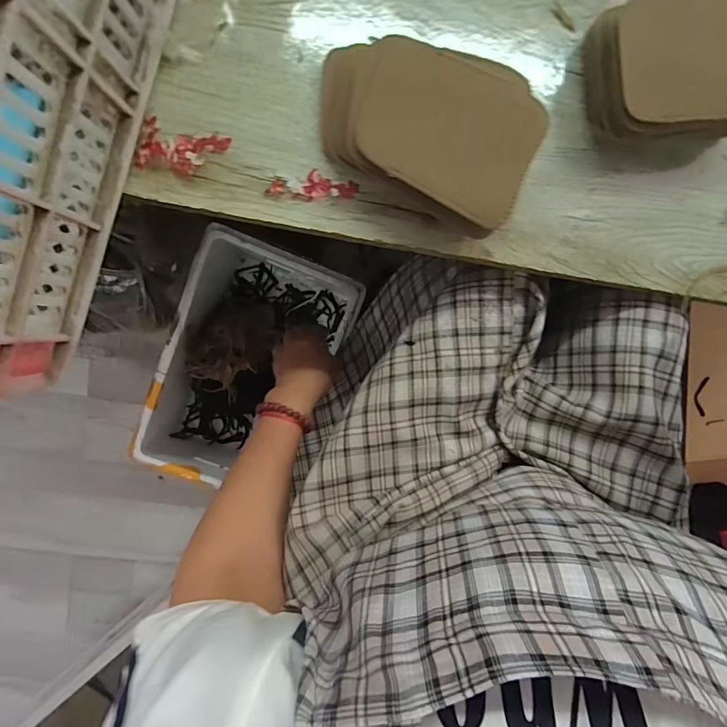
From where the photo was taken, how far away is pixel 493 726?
158 millimetres

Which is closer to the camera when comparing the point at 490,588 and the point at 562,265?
the point at 490,588

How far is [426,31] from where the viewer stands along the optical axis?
319mm

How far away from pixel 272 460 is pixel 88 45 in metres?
0.308

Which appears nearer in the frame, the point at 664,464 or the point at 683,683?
the point at 683,683

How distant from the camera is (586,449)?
1.228 feet

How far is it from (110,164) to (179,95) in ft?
0.229

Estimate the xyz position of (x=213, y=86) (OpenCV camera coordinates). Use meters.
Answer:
(-0.105, -0.197, 0.318)

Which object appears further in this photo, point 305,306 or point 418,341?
point 305,306

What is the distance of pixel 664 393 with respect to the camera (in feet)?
1.165

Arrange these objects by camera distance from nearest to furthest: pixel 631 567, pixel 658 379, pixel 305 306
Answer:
1. pixel 631 567
2. pixel 658 379
3. pixel 305 306

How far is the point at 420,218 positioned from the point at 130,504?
83.4 cm

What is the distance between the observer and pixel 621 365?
0.349m

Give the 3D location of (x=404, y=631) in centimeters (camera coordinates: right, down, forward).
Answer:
(1.8, 11.6, 17.5)

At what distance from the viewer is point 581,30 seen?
1.048 ft

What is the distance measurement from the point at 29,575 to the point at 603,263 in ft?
4.007

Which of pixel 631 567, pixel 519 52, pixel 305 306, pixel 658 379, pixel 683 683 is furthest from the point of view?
pixel 305 306

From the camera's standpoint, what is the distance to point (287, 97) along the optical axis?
321 millimetres

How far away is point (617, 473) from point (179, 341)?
2.086ft

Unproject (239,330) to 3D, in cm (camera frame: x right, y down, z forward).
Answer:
(-20.1, -5.4, 71.6)

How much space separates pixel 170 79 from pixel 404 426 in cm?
30.8

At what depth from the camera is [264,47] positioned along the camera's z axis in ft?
1.049

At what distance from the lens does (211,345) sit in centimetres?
71.0
